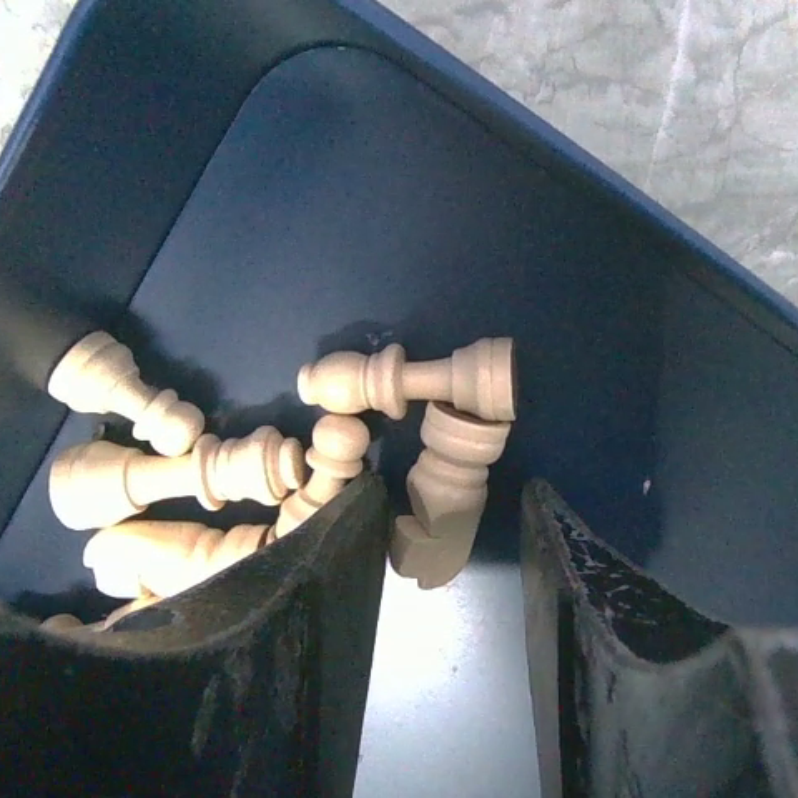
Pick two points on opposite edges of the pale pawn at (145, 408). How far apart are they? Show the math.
Physical span ~ 2.8 cm
Edge pixels: (65, 355), (194, 440)
Apparent span = sqrt((194 - 65)**2 + (440 - 355)**2) = 154 px
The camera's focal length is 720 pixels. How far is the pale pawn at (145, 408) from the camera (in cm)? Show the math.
Distance = focal length * physical span / apparent span = 720 * 2.8 / 154 = 13.1 cm
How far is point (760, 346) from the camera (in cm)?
14.1
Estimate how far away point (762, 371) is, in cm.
14.2
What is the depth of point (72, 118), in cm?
9.1
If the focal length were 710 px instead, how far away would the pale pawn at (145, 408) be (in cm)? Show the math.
Distance = focal length * physical span / apparent span = 710 * 2.8 / 154 = 12.9 cm
